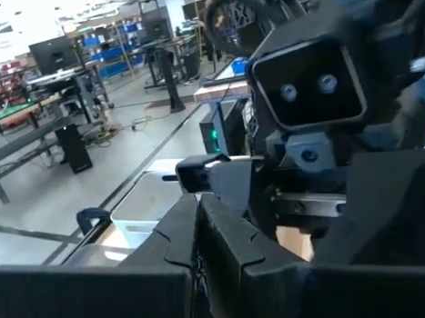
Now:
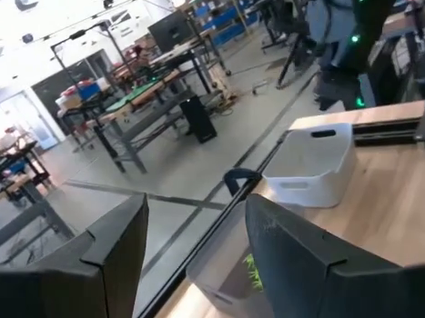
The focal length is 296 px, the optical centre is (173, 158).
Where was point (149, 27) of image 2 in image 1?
[30, 46]
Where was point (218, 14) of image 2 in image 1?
[108, 48]
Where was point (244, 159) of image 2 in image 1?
[116, 193]
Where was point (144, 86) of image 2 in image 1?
[16, 107]
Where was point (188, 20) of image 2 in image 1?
[74, 48]
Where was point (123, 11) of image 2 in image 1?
[4, 22]
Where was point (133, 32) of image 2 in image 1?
[13, 46]
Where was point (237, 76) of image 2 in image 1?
[118, 110]
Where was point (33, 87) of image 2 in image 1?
out of view
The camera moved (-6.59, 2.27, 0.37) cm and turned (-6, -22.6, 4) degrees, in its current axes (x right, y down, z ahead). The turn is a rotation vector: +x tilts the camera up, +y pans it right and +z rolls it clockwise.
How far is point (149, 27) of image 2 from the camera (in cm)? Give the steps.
In image 1: (30, 46)
Lens distortion: small
Without the rotation = (30, 46) rotated by (6, 22.6, -4) degrees = (146, 29)
Shift in x = 146 - 149 = -3 px, too small to triangulate
Depth by eye ≈ 455.6 cm
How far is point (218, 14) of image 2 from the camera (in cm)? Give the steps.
In image 1: (108, 48)
Lens distortion: small
Without the rotation = (108, 48) rotated by (6, 22.6, -4) degrees = (217, 13)
Shift in x = 217 - 218 = -1 px, too small to triangulate
Depth by eye ≈ 537.3 cm
